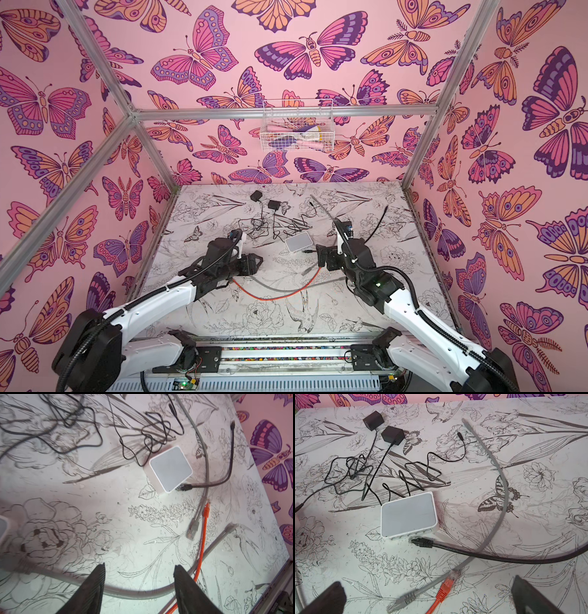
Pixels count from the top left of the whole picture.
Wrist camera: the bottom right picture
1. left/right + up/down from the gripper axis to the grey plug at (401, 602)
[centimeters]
left: 3.8; down: 16.8
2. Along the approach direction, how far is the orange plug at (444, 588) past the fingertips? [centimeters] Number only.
10.0
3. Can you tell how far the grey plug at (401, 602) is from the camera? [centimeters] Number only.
26.1
